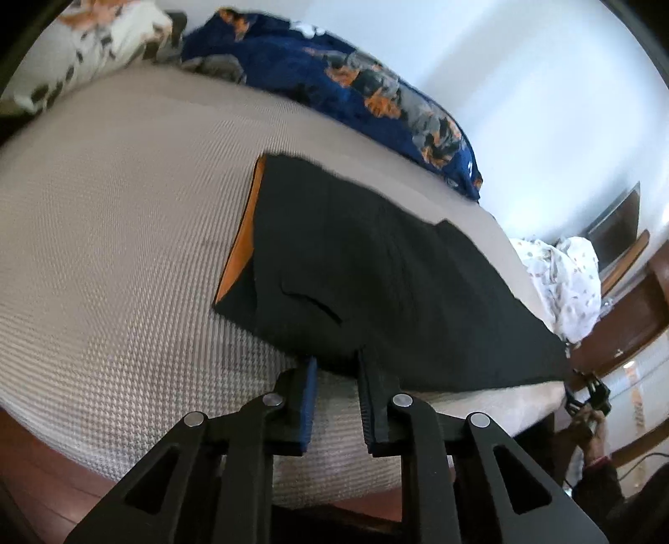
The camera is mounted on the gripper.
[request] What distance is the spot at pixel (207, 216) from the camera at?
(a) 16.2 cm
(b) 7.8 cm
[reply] a
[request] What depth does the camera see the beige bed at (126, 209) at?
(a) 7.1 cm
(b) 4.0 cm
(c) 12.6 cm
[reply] c
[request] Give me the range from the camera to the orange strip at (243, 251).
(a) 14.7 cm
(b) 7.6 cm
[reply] a
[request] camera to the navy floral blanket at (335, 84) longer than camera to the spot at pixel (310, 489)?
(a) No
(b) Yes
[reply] b
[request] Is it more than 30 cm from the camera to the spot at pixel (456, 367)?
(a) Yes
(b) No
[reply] b
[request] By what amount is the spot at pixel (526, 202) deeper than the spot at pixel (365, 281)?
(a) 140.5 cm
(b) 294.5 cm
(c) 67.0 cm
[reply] c
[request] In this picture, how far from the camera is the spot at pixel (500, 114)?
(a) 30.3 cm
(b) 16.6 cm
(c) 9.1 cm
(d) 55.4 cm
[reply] d
